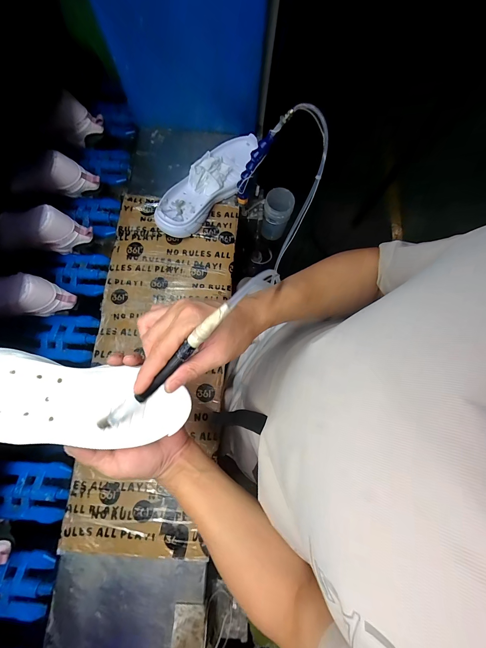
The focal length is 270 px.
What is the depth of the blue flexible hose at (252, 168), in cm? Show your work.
Edges: (270, 131), (238, 198)
Actual span: about 14.5 cm
Apparent span = sqrt((270 - 238)^2 + (198 - 131)^2) = 74 px
Distance = focal length * actual span / apparent span = 270 * 14.5 / 74 = 52.9 cm
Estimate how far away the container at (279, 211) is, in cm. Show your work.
Edges: (282, 187), (270, 240)
Actual span: about 14.2 cm
Apparent span = sqrt((282 - 270)^2 + (240 - 187)^2) = 54 px
Distance = focal length * actual span / apparent span = 270 * 14.2 / 54 = 71.0 cm
